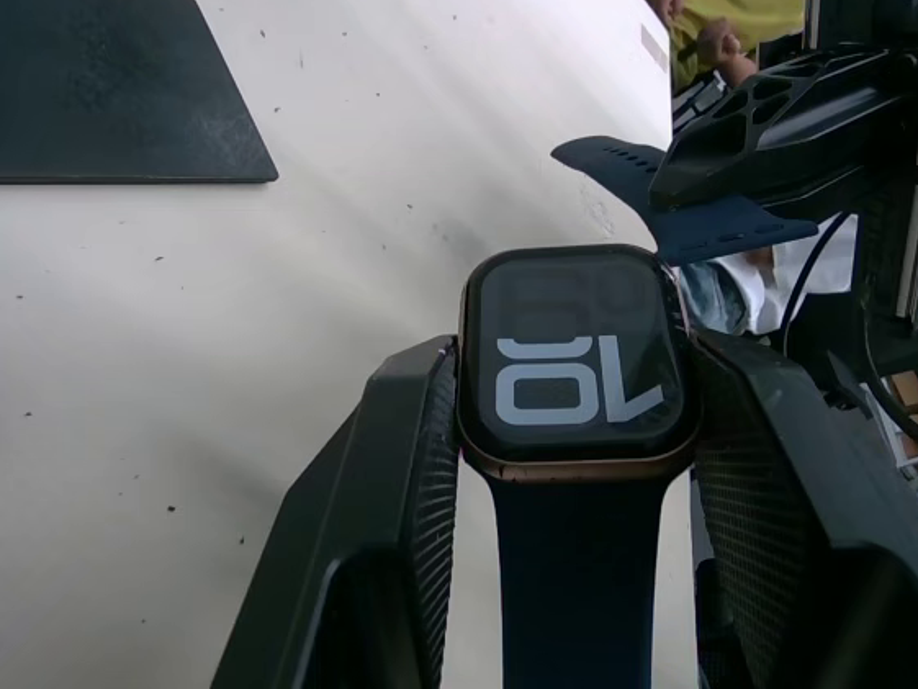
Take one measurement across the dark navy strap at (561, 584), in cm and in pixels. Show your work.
Physical span ≈ 2.2 cm
Opposite edges: (501, 584), (653, 584)
Span in pixels = 653 − 501 = 152 px
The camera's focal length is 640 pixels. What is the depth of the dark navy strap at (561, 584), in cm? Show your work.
Depth = focal length × physical span ÷ span in pixels = 640 × 2.2 ÷ 152 = 9.3 cm
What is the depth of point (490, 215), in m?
0.233
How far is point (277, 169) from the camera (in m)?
0.168
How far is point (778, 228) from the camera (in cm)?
11.2
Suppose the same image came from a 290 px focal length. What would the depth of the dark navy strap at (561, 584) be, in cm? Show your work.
Depth = focal length × physical span ÷ span in pixels = 290 × 2.2 ÷ 152 = 4.2 cm
